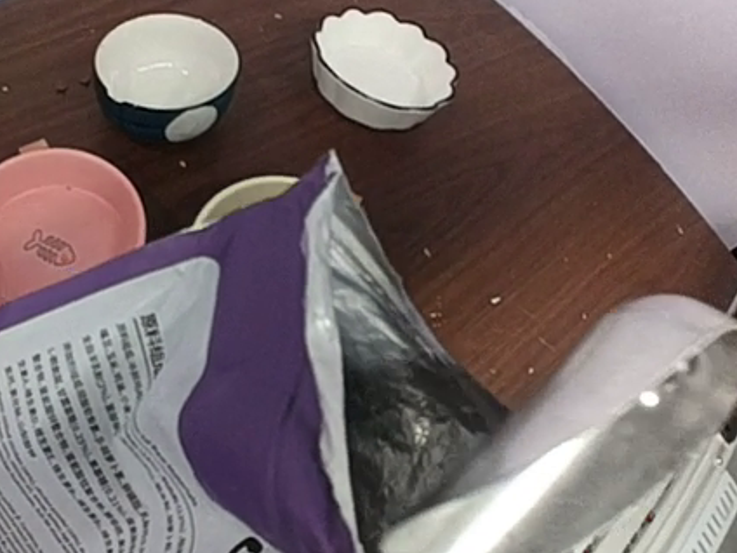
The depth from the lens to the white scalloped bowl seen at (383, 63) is 21.6 inches.
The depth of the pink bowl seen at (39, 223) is 13.6 inches.
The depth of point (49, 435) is 5.8 inches.
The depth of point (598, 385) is 4.8 inches.
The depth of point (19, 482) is 5.7 inches.
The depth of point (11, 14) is 17.9 inches.
